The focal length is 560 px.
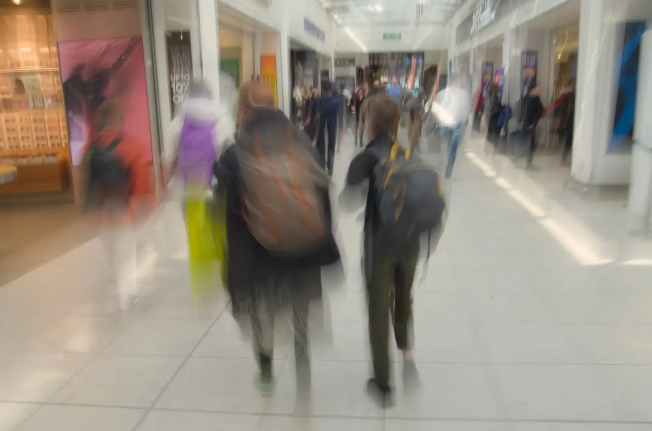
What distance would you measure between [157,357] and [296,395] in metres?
1.03

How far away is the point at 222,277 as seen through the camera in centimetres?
260

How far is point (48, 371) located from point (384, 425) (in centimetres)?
195

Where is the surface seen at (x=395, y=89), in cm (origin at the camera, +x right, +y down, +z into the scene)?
(143, -262, 1166)

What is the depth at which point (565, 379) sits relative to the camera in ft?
9.75

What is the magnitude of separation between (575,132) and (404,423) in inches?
261

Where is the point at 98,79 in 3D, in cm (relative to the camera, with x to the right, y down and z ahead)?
(-297, -177, 736)

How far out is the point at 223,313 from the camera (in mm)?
4004

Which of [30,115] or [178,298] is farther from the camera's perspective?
[30,115]

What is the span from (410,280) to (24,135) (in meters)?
7.12

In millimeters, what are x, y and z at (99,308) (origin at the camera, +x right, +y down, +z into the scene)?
(-1656, 680, 4117)

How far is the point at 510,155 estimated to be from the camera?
38.4 feet

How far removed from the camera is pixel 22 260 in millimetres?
5383

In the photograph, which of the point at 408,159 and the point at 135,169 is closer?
the point at 408,159

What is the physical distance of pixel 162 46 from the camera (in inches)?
301

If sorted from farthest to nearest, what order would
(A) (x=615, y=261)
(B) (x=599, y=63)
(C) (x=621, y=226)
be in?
(B) (x=599, y=63) > (C) (x=621, y=226) > (A) (x=615, y=261)

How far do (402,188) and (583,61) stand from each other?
6.54 meters

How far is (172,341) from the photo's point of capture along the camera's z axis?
11.6 feet

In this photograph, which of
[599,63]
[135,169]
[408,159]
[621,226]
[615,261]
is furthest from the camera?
[599,63]

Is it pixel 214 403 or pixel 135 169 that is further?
pixel 135 169

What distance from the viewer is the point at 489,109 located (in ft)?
40.5

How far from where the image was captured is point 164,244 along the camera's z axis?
18.7 ft

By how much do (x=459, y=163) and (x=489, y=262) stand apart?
6395 mm
